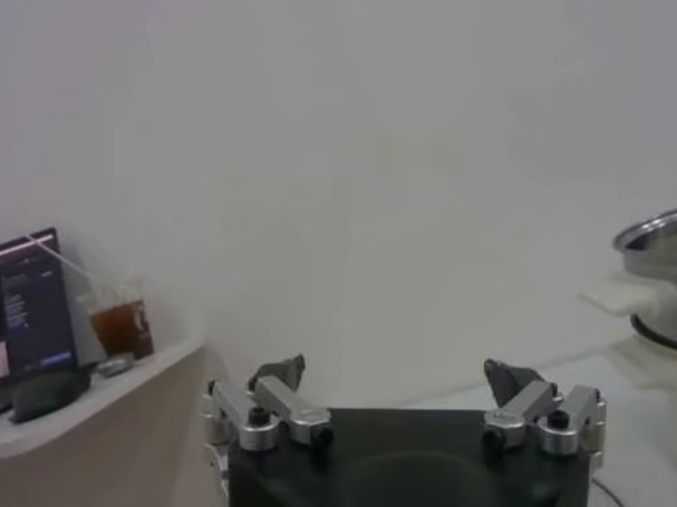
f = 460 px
How far is the point at <173, 471> from where the picture was taken?
[1] 60 cm
[2] 85 cm
[3] 121 cm
Answer: 2
Tell me how far into the scene the point at <429, 164> sits, measured from the camera.
[1] 43 cm
[2] 115 cm
[3] 188 cm
[4] 70 cm
Answer: 4
What's the length of the vector from the point at <133, 221> to the point at <346, 234>?
[1] 21 cm
[2] 38 cm
Answer: 2
the camera and the point at <50, 274> more than 30 cm apart?
[1] No
[2] Yes
Answer: 2
Depth estimate for the point at <346, 234>, please.
[1] 35 cm
[2] 74 cm
Answer: 2
What's the z-distance of the point at <8, 415> from the camera?
[1] 63 cm
[2] 32 cm
Answer: 1
how far the point at <379, 90> from the point at <50, 274>
[1] 65 cm
[2] 10 cm
[3] 19 cm
[4] 35 cm
Answer: 1
Along the viewing direction, how far away is the point at <133, 221>?
[1] 120 cm
[2] 81 cm
[3] 55 cm
[4] 37 cm
Answer: 2
